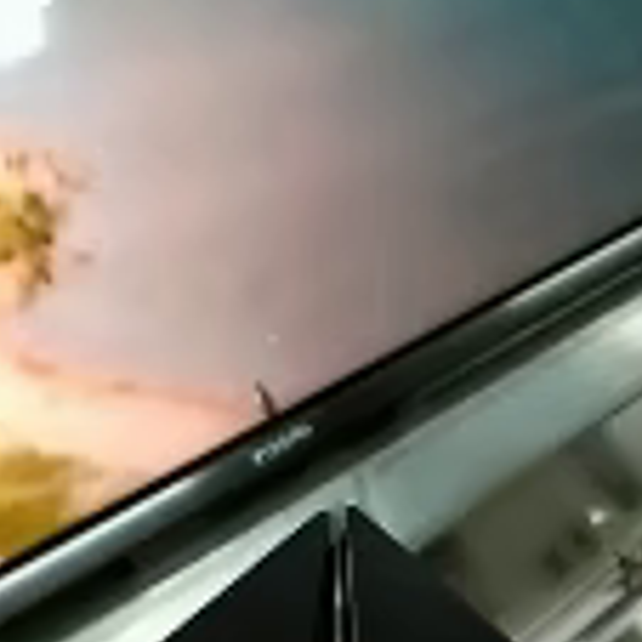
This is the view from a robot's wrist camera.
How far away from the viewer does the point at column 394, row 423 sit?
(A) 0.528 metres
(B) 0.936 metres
A
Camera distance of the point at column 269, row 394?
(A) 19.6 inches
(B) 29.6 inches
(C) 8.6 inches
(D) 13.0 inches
A
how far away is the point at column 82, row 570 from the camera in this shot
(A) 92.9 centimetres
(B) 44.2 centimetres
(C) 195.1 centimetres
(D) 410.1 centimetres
B
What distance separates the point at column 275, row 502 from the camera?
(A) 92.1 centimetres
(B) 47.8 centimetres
B
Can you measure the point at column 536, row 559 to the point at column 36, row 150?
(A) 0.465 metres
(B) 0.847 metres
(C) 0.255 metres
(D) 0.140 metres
C
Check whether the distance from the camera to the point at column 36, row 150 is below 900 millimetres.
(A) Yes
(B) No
A
